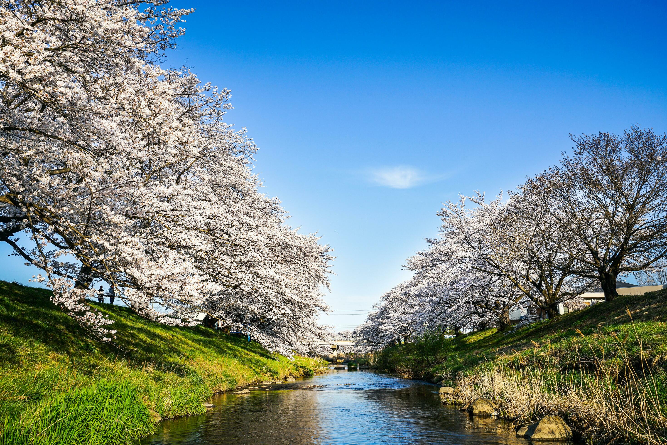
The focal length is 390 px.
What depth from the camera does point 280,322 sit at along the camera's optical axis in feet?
87.7

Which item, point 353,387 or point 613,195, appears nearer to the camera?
point 613,195

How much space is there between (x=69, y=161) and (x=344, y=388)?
21374 millimetres

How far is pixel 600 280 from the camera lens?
23.5 meters

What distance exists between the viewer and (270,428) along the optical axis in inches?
464

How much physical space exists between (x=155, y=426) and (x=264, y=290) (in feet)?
23.0

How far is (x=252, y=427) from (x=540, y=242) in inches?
837

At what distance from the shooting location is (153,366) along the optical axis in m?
15.1

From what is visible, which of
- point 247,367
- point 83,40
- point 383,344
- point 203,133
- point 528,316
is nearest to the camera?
point 83,40

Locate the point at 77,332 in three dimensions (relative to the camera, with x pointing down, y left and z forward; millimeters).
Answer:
(3984, 9317, 14172)

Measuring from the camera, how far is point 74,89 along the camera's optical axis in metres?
9.75

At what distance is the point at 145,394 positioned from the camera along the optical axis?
12.1 metres

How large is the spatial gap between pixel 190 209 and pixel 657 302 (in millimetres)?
21407

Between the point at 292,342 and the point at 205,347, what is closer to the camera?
the point at 205,347

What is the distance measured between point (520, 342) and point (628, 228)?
9146mm

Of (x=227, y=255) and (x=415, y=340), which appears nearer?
(x=227, y=255)

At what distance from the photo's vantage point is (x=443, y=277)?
33.9 m

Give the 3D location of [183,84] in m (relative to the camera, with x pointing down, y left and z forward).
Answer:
(-6.59, 7.15, 18.55)

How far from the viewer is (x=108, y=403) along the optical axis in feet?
30.2

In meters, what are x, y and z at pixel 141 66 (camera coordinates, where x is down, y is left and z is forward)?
(-4.17, 5.12, 10.41)

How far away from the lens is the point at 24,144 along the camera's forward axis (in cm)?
1038

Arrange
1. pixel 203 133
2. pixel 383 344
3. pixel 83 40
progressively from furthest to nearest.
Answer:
pixel 383 344 → pixel 203 133 → pixel 83 40

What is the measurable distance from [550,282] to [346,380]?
17.7 m
